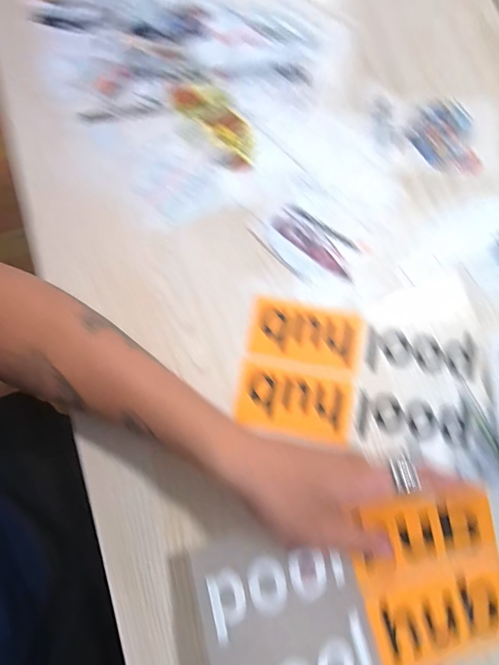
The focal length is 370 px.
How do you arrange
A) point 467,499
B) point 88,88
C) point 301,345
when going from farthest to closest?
point 88,88
point 301,345
point 467,499

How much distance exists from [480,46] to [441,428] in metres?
0.379

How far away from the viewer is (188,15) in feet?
1.239

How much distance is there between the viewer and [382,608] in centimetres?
25.2

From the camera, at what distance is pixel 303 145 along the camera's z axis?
1.184ft

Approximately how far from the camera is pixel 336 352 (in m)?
0.325

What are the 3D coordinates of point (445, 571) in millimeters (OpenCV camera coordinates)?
(136, 165, 256)

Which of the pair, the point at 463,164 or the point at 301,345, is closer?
the point at 301,345

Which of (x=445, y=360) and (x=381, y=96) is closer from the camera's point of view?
(x=445, y=360)

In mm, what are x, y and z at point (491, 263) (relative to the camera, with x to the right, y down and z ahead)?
(226, -65, 346)

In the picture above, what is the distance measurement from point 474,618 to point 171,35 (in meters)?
0.567

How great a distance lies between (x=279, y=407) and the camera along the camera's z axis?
315 millimetres

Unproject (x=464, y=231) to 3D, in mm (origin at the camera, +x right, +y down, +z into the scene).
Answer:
(203, -96, 351)

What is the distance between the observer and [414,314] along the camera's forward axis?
335 millimetres

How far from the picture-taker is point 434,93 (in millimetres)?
371

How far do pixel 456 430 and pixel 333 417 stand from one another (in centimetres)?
10.6

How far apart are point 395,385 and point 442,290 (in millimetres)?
101

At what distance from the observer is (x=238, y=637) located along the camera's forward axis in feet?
0.788

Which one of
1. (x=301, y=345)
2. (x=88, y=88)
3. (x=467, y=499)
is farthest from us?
(x=88, y=88)

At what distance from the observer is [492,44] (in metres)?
0.371

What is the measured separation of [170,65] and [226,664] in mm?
498

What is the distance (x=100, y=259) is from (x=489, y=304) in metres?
0.358

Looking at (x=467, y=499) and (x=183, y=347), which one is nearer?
(x=467, y=499)
